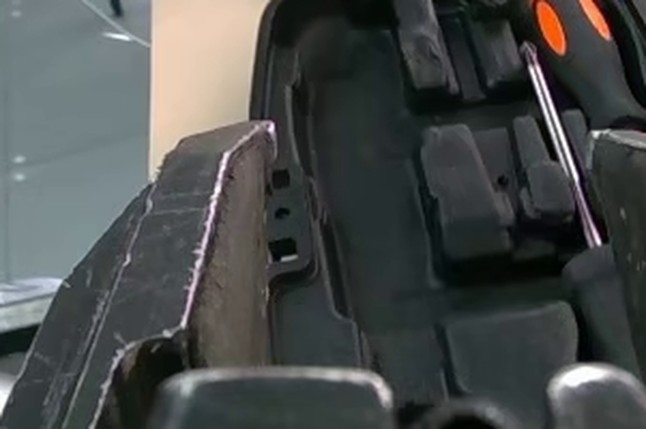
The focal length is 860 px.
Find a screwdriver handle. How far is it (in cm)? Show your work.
Location: (580, 52)
Opposite edges: (553, 72), (615, 43)
Apparent span = sqrt((615 - 553)**2 + (72 - 43)**2) = 68 px
Real span ~ 2.4 cm
Depth = focal length * real span / apparent span = 860 * 2.4 / 68 = 30.4 cm
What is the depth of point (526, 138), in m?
0.275
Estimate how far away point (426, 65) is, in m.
0.304
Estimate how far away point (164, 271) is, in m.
0.067
